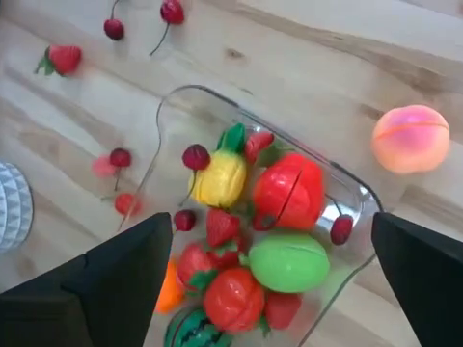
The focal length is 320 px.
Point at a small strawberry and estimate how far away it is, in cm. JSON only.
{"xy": [221, 222], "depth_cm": 27.4}
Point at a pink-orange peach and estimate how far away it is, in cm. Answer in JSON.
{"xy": [410, 145], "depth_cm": 22.3}
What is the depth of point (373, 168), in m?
0.27
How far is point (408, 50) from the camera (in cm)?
26.1
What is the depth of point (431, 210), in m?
0.26
